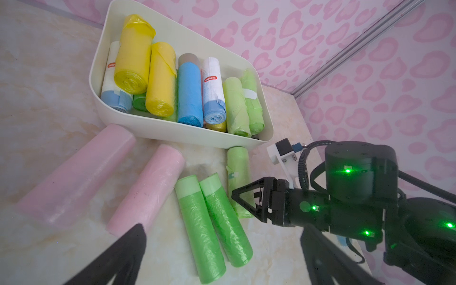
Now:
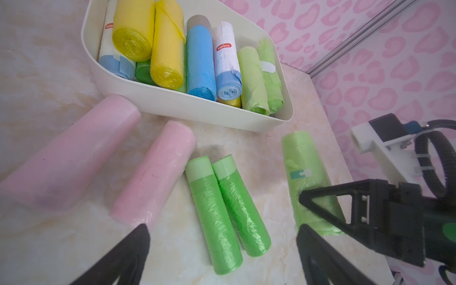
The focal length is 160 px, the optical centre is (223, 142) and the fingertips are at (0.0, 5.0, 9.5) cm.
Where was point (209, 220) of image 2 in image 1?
[195, 234]
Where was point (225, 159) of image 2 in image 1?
[211, 178]
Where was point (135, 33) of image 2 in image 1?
[133, 74]
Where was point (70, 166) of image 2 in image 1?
[74, 188]
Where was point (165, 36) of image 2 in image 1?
[159, 74]
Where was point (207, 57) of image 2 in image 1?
[195, 89]
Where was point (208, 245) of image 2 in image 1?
[195, 257]
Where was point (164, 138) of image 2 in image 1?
[156, 161]
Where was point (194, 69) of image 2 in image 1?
[184, 100]
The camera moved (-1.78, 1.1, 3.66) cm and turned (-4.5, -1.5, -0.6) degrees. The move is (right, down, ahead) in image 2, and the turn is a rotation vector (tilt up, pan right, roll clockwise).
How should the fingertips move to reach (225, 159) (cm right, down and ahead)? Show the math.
Match in image 1: (211, 178)
Lens distortion: small, but non-square pixels can throw off triangulation
Depth by eye ≈ 25.2 cm
Right of the camera = (x - centre x) * depth / focal length = (225 - 223) * 25.2 / 160 = 0.3 cm
Down from the camera = (y - centre y) * depth / focal length = (159 - 142) * 25.2 / 160 = 2.7 cm
Offset = (right, down, depth) - fingertips = (0.3, 2.7, 25.2) - (0.0, 5.0, 9.5) = (0.3, -2.3, 15.7) cm
Between the fingers? no
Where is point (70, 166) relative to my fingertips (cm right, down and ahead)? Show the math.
Match in image 1: (74, 188)
Lens distortion: small
Corrected for the turn = (74, 188) rotated by (4.5, 1.5, 0.6) degrees = (84, 172)
Shift in x = 84 - 70 = 14 px
Pixels from centre = 84 - 223 = -139 px
Depth = (focal length * move right - pixels from centre * move ahead) / shift = (160 * (-1.78) - (-139) * 3.66) / 14 = (-284.8 - (-508.74)) / 14 = 223.94 / 14 = 16.0 cm
Right of the camera = (x - centre x) * depth / focal length = (70 - 223) * 16.0 / 160 = -15.3 cm
Down from the camera = (y - centre y) * depth / focal length = (166 - 142) * 16.0 / 160 = 2.4 cm
Offset = (right, down, depth) - fingertips = (-15.3, 2.4, 16.0) - (0.0, 5.0, 9.5) = (-15.3, -2.6, 6.5) cm
Between the fingers? no
